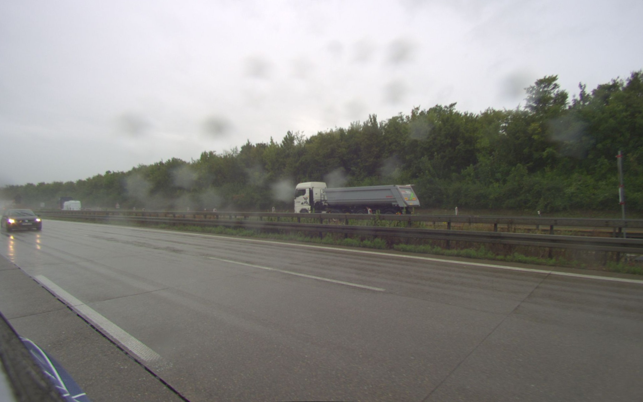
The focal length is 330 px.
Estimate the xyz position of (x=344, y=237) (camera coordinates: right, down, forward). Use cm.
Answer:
(102, 133, 1230)

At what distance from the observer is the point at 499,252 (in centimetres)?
882

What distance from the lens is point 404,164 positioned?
4147cm

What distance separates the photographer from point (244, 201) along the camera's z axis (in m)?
56.7

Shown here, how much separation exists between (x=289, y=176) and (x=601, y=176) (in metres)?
37.9

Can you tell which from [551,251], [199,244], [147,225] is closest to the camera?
[551,251]

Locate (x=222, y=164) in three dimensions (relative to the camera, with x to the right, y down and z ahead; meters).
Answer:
(-18.93, -6.87, 67.09)

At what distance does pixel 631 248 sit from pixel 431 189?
1703cm

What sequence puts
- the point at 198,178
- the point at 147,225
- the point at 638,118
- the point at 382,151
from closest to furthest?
the point at 147,225
the point at 638,118
the point at 382,151
the point at 198,178

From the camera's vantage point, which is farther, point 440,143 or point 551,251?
point 440,143

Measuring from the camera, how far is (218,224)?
19.4 metres

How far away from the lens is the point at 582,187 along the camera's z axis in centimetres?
2765

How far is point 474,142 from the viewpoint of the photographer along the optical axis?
3600cm

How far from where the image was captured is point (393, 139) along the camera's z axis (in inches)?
1705

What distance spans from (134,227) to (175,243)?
495 inches

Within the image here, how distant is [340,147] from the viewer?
4648cm

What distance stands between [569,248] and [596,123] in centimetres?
2766

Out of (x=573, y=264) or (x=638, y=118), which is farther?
(x=638, y=118)

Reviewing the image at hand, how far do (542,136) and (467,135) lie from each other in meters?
7.03

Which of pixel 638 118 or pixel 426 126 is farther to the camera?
pixel 426 126

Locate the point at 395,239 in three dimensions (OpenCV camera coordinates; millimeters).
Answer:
(2709, 1312, 11542)

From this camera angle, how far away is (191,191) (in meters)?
74.2

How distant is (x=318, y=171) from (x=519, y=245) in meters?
41.9
